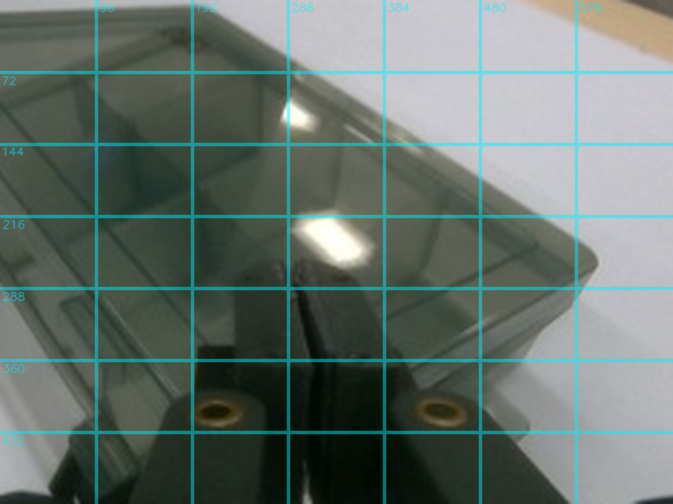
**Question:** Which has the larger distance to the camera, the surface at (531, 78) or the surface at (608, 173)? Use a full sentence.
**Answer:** Depth comparison of the surface at (531, 78) and the surface at (608, 173): the farther is the surface at (531, 78).

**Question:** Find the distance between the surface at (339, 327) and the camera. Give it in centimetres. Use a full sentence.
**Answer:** By my estimate, the surface at (339, 327) is 8.4 cm from the camera.

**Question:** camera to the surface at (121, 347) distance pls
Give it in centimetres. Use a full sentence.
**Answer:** From where the picture was taken, the surface at (121, 347) is about 13.6 cm away.

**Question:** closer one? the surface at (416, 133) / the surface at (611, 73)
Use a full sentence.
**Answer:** Comparing the surface at (416, 133) and the surface at (611, 73), the smaller distance from the camera belongs to the surface at (416, 133).

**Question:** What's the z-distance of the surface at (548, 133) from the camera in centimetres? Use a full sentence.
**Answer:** Measured from the camera, the surface at (548, 133) is 30.9 cm away.

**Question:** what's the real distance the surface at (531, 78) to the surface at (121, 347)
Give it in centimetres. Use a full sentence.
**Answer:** The segment joining the surface at (531, 78) and the surface at (121, 347) has a length of 27.6 cm.

